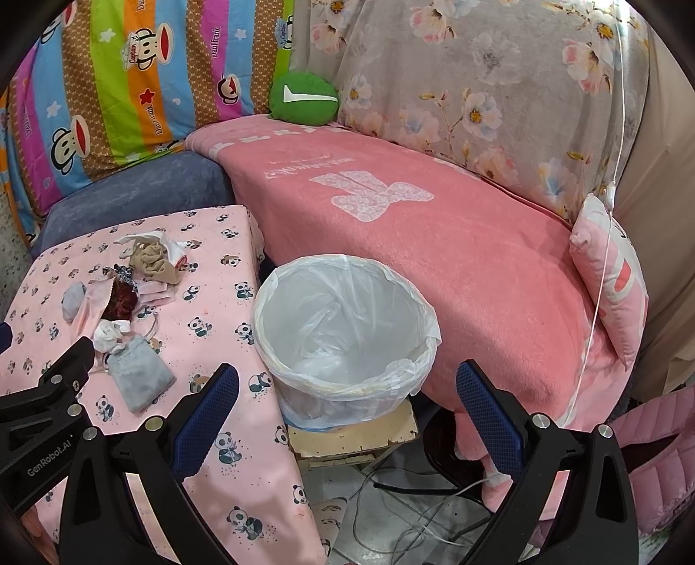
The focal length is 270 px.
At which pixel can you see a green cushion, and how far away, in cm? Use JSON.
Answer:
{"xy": [303, 99], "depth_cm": 101.9}

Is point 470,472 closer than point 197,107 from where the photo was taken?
Yes

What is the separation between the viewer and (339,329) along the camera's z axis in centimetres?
53.6

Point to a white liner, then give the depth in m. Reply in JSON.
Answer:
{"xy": [343, 322], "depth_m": 0.522}

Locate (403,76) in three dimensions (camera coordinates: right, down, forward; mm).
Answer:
(210, -839, 780)

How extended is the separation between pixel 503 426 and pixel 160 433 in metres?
0.109

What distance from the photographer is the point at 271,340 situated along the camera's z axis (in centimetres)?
33.4

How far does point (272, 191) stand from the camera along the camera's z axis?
0.569 meters

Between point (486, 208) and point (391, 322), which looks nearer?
point (391, 322)

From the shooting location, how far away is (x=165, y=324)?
0.307 m

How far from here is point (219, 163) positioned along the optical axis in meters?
0.748

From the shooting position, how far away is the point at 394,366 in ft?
1.014

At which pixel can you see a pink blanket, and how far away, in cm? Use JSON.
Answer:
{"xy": [435, 226], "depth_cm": 51.2}

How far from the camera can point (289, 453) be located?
0.232 m

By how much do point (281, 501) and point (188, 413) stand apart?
0.640 feet

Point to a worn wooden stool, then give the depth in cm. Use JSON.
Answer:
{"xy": [352, 439], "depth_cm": 46.4}

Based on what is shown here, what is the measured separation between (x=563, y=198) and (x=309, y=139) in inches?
36.11

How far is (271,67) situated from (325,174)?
2.930ft

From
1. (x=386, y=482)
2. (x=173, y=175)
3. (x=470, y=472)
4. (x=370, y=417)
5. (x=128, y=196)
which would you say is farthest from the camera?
(x=386, y=482)

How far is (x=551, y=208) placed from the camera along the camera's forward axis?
68.4 cm

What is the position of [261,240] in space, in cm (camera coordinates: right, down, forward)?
(-23.5, -14.0, 69.0)
